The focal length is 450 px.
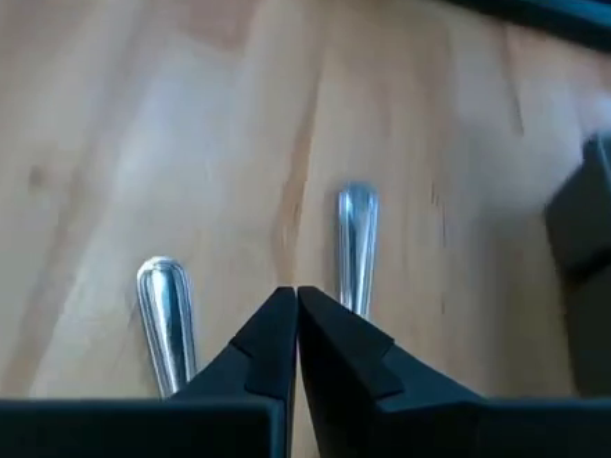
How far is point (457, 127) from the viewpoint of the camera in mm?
277

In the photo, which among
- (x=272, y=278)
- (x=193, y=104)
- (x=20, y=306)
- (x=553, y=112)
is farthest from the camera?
(x=553, y=112)

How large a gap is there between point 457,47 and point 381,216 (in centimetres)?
15.7

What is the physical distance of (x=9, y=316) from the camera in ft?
0.521

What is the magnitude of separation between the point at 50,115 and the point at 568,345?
0.270 m

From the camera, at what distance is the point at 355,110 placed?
260 mm

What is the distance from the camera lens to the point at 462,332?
21.3 centimetres

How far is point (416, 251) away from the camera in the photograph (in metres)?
0.227

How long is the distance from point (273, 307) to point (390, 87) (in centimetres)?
22.1

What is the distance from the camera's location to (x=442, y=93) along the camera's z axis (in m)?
0.288

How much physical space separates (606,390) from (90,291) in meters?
0.215

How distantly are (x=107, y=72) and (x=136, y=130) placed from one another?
0.040 m

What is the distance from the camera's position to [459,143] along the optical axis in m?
0.271

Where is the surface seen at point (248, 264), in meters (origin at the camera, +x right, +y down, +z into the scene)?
(-0.026, 0.016, 0.198)

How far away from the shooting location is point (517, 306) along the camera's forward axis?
0.751ft

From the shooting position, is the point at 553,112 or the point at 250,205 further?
the point at 553,112

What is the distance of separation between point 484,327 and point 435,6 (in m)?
0.234

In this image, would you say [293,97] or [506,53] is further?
[506,53]

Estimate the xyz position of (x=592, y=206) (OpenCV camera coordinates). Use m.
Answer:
(0.135, -0.010, 0.227)

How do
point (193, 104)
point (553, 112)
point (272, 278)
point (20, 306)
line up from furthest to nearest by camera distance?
point (553, 112) → point (193, 104) → point (272, 278) → point (20, 306)

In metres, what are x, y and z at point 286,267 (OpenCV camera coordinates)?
(-0.009, 0.017, 0.203)

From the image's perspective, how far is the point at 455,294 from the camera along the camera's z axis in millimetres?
222
